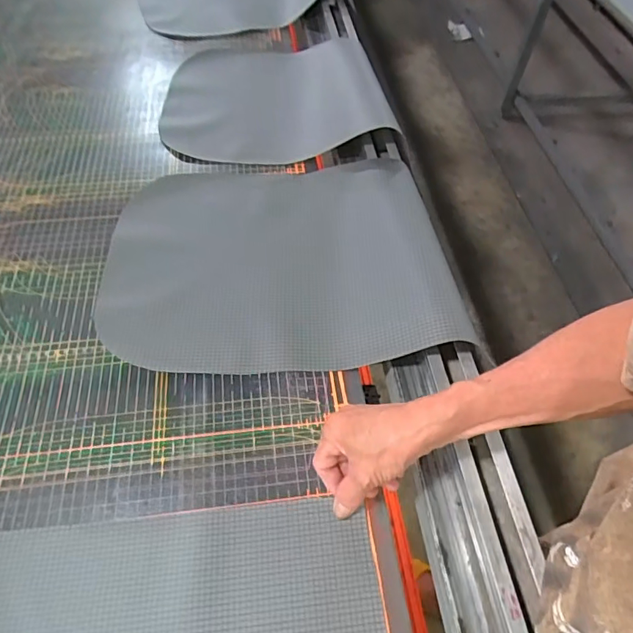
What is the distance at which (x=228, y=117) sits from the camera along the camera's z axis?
82.6 cm

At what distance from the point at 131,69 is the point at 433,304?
73.4 cm

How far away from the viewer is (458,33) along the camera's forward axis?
233.0 centimetres

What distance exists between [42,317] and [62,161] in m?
0.286

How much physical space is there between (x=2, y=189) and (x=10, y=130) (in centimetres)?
14.6

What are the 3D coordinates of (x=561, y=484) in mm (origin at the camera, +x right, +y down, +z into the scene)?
(625, 429, 1183)

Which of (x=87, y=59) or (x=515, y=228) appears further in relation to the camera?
(x=515, y=228)

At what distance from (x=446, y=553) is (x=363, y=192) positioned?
0.448m

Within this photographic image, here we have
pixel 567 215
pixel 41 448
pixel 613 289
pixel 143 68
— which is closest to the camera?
pixel 41 448

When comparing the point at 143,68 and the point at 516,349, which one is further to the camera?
the point at 516,349

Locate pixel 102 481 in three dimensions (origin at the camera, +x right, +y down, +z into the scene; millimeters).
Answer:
(-205, 158, 444)

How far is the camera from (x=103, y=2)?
3.319 ft

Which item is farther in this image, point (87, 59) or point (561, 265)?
point (561, 265)

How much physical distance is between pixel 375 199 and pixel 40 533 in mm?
535

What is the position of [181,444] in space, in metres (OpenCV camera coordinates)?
(-0.135, 0.129, 0.466)

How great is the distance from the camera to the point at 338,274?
612mm

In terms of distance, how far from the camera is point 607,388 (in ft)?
1.148

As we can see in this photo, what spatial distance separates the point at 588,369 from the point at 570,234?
1447 millimetres

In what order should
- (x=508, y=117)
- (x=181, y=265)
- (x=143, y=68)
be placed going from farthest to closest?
(x=508, y=117) > (x=143, y=68) > (x=181, y=265)

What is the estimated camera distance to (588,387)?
35.4 cm

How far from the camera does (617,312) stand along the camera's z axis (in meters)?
0.363

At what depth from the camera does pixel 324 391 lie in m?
0.505

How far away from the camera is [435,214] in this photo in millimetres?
1685
